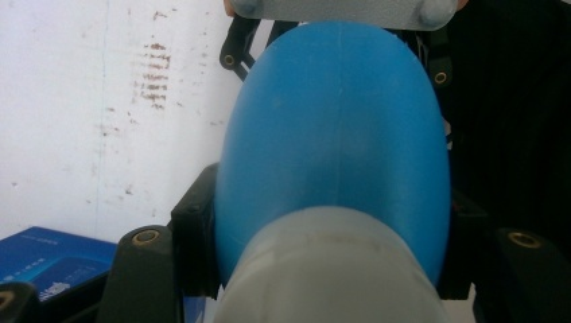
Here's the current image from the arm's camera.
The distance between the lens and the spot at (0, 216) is 369 mm.
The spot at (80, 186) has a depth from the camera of 362 mm.
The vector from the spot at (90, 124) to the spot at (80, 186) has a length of 81 mm.
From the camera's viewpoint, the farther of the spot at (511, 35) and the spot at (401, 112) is the spot at (511, 35).
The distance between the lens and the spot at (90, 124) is 344 mm.
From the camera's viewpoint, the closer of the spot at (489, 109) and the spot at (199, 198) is the spot at (199, 198).
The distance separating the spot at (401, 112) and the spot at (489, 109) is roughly 405 mm.
